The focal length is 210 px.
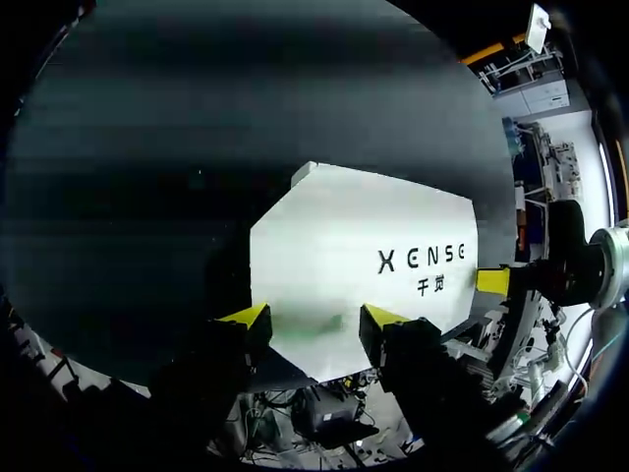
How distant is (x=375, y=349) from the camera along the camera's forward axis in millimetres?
87

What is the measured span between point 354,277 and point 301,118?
13.0 centimetres

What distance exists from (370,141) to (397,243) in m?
0.103

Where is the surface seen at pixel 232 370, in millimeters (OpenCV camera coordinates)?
(-31, 52, 60)

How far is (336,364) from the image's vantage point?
4.95 inches

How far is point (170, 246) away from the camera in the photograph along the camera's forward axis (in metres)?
0.118

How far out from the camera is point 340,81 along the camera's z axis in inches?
6.63

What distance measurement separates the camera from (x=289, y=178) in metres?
0.150

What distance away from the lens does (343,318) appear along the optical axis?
0.125m

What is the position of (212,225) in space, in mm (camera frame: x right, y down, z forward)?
(-71, -4, 130)

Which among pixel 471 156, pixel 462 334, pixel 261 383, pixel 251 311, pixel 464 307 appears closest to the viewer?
pixel 251 311

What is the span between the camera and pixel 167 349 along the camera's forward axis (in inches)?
4.40

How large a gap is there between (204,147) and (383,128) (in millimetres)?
168

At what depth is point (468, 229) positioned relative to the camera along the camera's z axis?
18.0 cm

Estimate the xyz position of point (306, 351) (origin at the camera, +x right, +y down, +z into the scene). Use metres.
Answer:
(-0.006, 0.078, 0.118)

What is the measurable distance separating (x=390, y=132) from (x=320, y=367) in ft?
0.729

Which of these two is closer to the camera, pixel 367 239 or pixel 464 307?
pixel 367 239

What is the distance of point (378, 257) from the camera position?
0.434 feet

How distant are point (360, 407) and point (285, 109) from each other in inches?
65.44

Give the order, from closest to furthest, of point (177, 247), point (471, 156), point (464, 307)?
point (177, 247) < point (464, 307) < point (471, 156)

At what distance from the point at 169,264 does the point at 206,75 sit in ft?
0.510

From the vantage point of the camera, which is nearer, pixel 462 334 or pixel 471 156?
pixel 471 156

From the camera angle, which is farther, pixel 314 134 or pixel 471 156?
pixel 471 156
